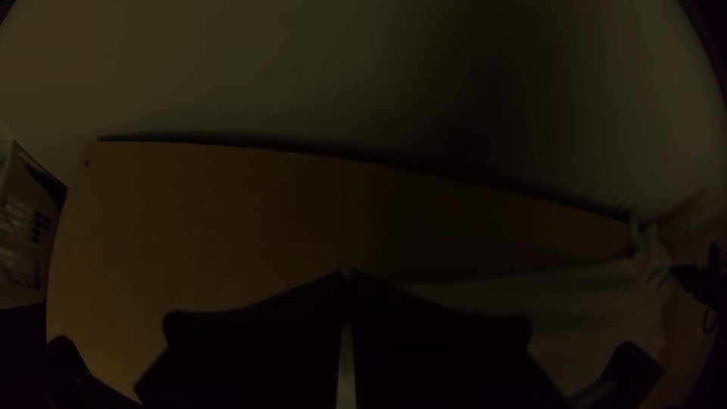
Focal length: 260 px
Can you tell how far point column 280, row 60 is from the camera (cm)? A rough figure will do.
13cm
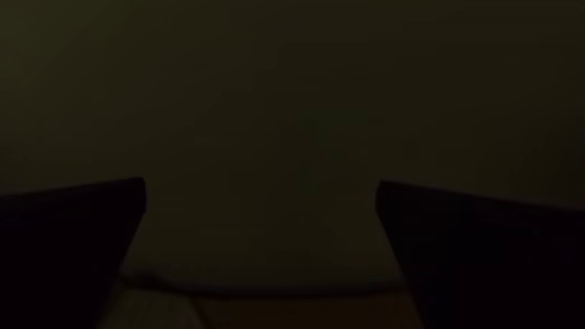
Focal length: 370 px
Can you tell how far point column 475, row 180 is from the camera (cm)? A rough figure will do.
41cm
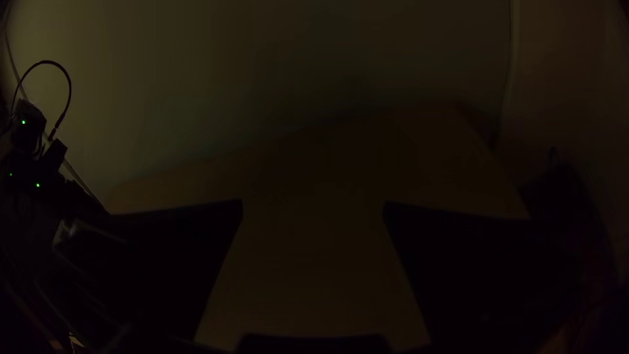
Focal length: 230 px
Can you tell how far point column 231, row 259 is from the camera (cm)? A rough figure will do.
32cm
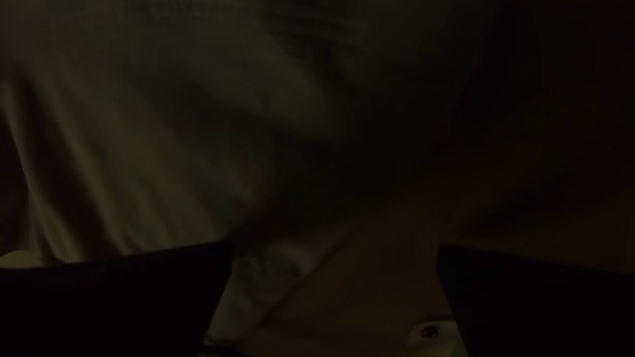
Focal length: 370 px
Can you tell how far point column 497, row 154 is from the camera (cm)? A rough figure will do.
10cm
